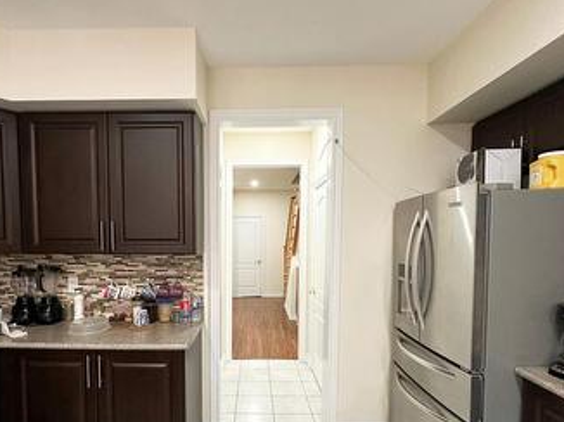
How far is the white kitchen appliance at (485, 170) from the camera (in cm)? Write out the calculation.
Edges: (456, 166), (521, 168)
Physical span ≈ 35.5 cm
Span in the image = sqrt((521 - 456)^2 + (168 - 166)^2) = 65 px
Focal length ≈ 400 px
Depth = focal length * physical span / span in the image = 400 * 35.5 / 65 = 218.5 cm
